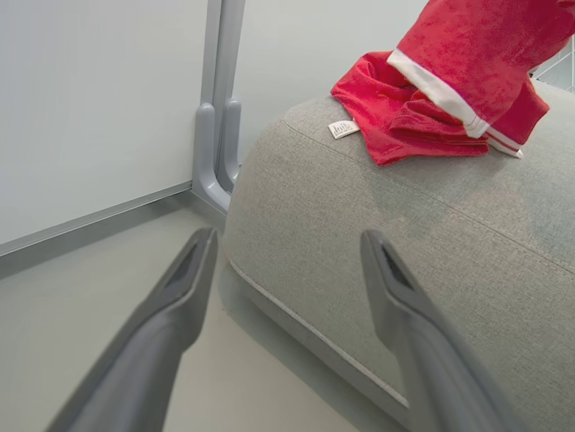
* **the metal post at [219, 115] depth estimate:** 69cm
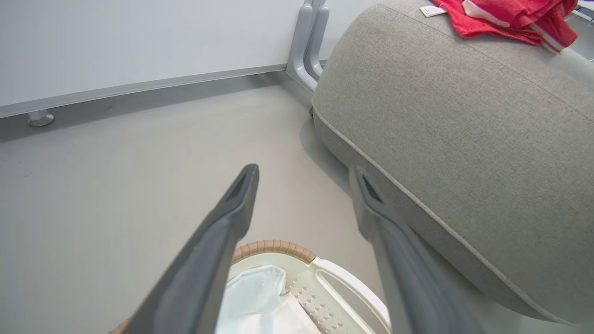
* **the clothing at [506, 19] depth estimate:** 26cm
